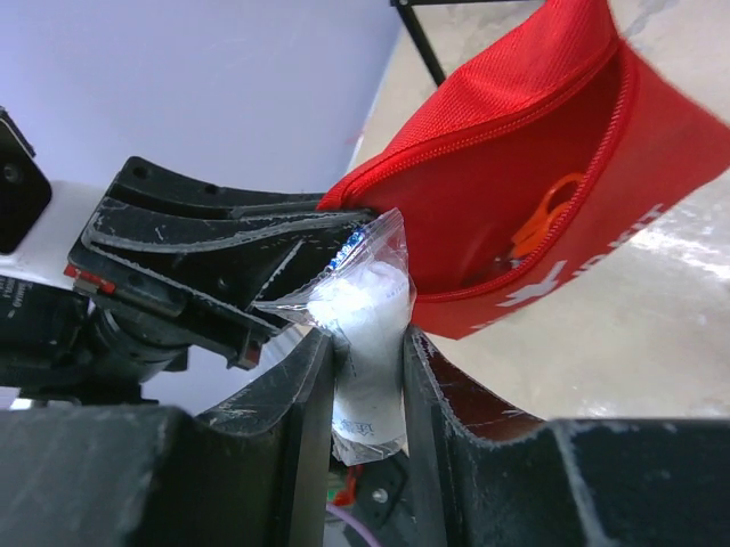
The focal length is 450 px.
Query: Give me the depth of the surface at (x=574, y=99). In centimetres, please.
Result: ~14.4 centimetres
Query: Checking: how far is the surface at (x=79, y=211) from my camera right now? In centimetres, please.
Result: ~19.8 centimetres
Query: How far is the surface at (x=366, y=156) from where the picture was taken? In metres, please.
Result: ~0.634 metres
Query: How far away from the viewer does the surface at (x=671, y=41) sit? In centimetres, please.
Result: ~33.3 centimetres
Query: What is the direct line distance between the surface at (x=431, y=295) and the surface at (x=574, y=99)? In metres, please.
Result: ~0.095 metres
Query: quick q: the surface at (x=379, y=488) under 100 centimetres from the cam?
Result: Yes
